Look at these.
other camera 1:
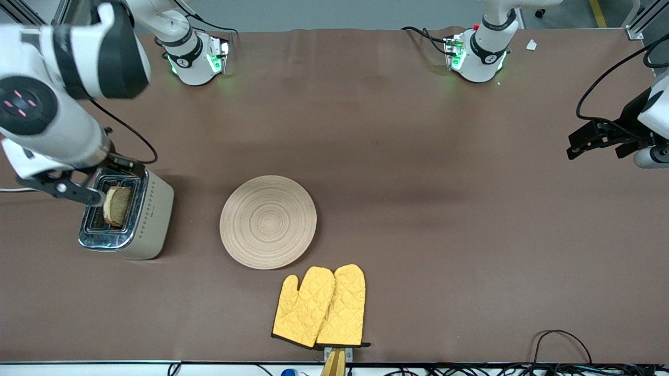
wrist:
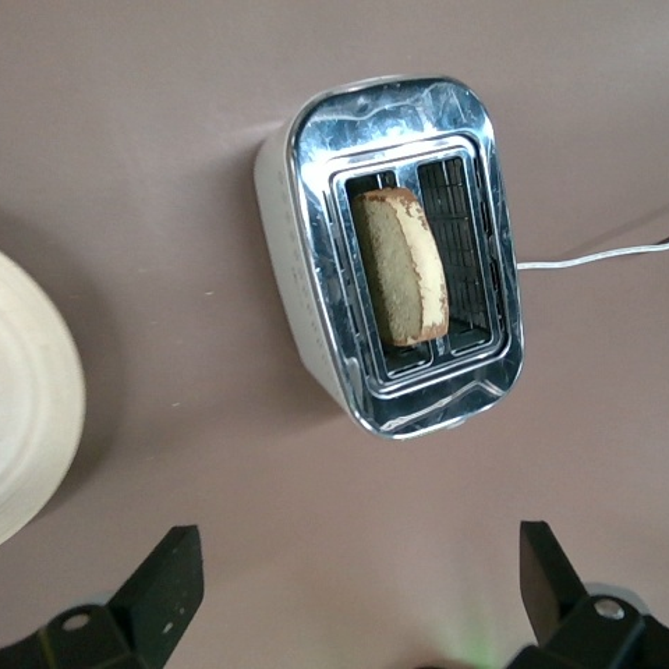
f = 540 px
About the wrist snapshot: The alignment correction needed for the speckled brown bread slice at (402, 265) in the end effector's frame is 15 mm to the right and 84 mm up.
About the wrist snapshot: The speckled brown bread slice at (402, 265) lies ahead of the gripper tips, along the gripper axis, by 193 mm.
